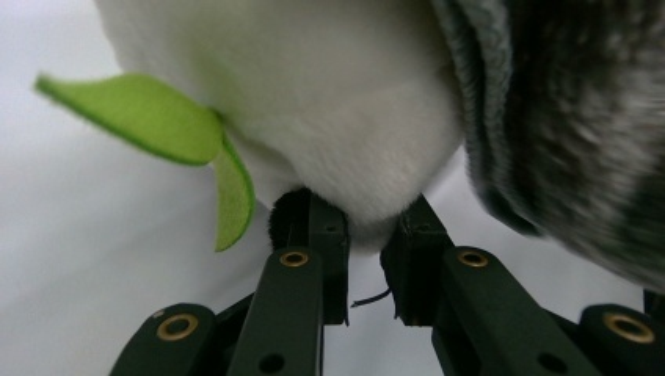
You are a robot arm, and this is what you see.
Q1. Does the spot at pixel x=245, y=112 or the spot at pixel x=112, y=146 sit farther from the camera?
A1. The spot at pixel x=112, y=146

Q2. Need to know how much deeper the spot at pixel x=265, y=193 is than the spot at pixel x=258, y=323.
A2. Roughly 6.4 centimeters

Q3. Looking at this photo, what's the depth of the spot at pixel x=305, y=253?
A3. Roughly 7.1 centimeters

